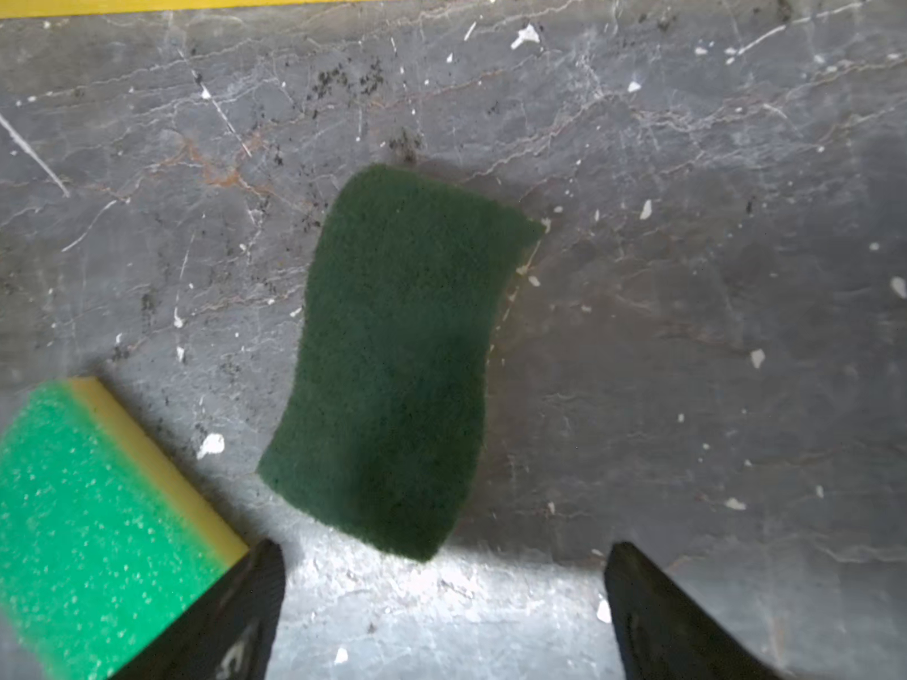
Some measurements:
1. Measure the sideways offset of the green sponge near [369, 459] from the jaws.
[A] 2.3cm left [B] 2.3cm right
[A] 2.3cm left
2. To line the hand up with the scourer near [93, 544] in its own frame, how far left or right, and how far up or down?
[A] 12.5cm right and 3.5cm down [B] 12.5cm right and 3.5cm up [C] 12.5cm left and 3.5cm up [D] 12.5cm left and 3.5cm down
[D] 12.5cm left and 3.5cm down
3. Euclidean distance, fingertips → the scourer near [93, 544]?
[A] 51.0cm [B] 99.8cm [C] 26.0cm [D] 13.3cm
[D] 13.3cm
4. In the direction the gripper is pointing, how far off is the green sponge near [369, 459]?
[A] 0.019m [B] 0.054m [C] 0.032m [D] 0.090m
[C] 0.032m
